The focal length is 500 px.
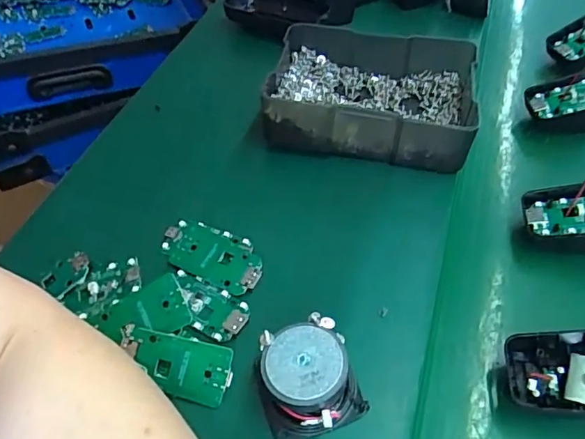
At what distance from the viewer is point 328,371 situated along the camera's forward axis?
0.822 ft

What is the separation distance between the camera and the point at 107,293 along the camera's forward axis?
0.31m

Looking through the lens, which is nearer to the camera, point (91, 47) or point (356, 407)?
point (356, 407)

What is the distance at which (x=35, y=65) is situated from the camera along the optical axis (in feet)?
2.18

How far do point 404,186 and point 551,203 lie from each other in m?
0.10

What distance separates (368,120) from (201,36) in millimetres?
245

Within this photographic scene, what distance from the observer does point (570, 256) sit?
0.35m

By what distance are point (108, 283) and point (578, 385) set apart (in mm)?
277

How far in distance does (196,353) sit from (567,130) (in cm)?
35.0

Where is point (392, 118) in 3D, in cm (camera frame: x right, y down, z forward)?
(7.1, -7.1, 35.1)

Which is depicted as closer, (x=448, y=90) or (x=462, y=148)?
(x=462, y=148)

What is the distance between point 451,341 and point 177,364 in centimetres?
16.4

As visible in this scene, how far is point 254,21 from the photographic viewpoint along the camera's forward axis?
0.52m

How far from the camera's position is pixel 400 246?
1.159 ft

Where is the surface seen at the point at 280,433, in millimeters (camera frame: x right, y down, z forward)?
(-6, 112, 263)

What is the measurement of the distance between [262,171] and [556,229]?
22.5 centimetres

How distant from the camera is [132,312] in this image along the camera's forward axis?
0.977 feet

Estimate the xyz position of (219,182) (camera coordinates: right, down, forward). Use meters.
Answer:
(-0.063, -0.032, 0.438)

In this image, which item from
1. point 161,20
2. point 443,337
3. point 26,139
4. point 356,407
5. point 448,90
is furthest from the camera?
point 161,20

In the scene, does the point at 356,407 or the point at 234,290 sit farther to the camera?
the point at 234,290

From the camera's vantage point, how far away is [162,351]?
28.4 centimetres

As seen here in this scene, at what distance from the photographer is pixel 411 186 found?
37.9 cm

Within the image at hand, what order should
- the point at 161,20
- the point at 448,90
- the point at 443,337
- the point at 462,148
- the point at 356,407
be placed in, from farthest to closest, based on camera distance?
the point at 161,20, the point at 448,90, the point at 462,148, the point at 443,337, the point at 356,407
